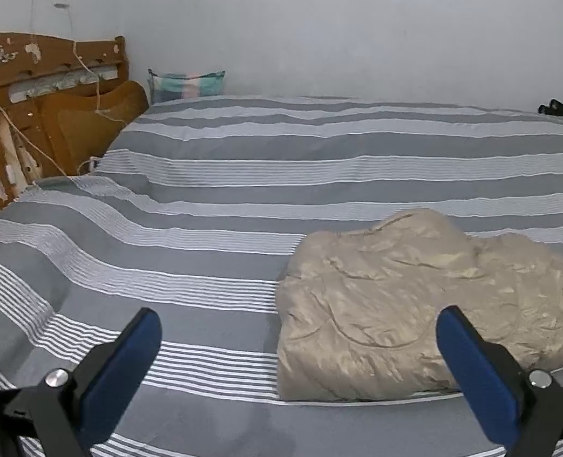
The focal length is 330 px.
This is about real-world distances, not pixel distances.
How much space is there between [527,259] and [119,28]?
2.033 metres

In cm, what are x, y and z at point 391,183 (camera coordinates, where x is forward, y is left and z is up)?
(93.1, -32.2, 13.0)

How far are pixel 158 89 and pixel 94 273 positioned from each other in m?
1.254

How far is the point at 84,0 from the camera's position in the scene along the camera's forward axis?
3.693 ft

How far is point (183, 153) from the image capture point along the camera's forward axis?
41.80 inches

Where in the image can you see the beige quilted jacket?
(432,310)

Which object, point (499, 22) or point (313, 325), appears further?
point (499, 22)

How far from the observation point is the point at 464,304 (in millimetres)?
349

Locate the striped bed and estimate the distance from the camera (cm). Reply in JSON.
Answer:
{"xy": [243, 191], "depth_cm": 98.5}

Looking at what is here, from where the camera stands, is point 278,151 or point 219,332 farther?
point 278,151

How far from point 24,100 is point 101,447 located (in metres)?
1.228

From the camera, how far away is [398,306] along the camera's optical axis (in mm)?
369

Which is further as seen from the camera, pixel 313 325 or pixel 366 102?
pixel 366 102

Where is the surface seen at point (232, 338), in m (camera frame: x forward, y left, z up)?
(0.483, 0.074, -0.166)

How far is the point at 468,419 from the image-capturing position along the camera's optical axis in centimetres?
30.3

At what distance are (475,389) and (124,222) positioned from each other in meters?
0.870

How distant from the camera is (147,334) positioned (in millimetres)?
103

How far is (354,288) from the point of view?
0.405m

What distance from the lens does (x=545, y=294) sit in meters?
0.342
